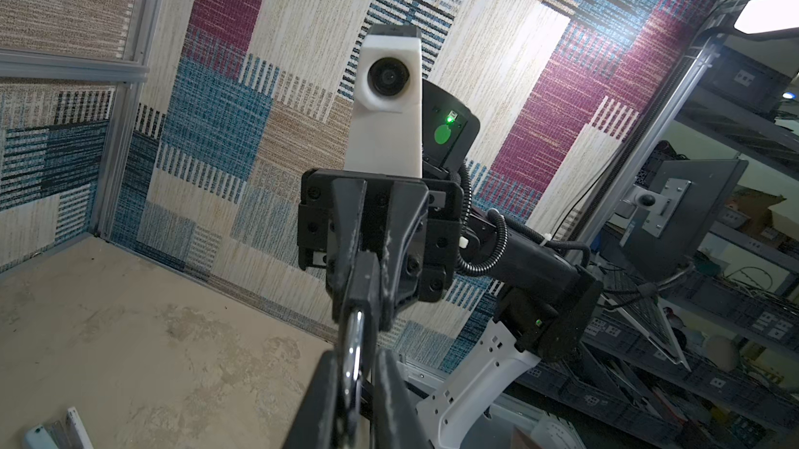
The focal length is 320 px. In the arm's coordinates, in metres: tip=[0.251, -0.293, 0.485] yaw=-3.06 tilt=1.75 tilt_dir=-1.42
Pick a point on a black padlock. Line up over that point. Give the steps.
Black padlock: pixel (367, 283)
Spot straight below the gripper: (354, 369)
Error right in the image ≈ 0.000 m
Error up in the image ≈ 0.022 m
Image right, in the arm's axes = (cos(yaw), sin(yaw)) = (cos(-3.06), sin(-3.06)) = (-0.997, -0.082)
Image up, in the arm's axes = (-sin(yaw), cos(yaw)) = (0.082, -0.997)
Move = error right × image right + error up × image up = 0.000 × (-0.997, -0.082) + 0.022 × (0.082, -0.997) = (0.002, -0.022) m
New position = tip + move = (0.251, -0.293) + (0.002, -0.022) = (0.253, -0.315) m
Length of the move = √(0.002² + (-0.022)²) = 0.022 m
Lined up before moving (within 0.02 m)? 0.022 ≥ 0.02, so no
